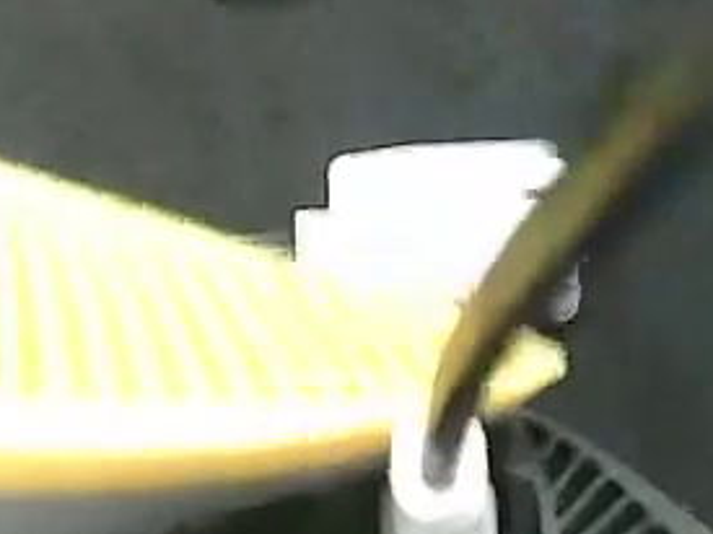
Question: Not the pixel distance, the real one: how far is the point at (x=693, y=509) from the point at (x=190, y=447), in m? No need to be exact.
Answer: 0.16

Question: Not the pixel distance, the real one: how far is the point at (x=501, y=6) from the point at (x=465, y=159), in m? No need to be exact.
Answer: 0.05

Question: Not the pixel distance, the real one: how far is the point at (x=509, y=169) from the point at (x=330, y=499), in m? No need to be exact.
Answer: 0.13

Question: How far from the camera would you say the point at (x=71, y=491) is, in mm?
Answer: 82

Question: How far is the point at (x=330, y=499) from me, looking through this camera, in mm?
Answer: 111

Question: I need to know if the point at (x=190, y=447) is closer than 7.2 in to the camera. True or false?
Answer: True

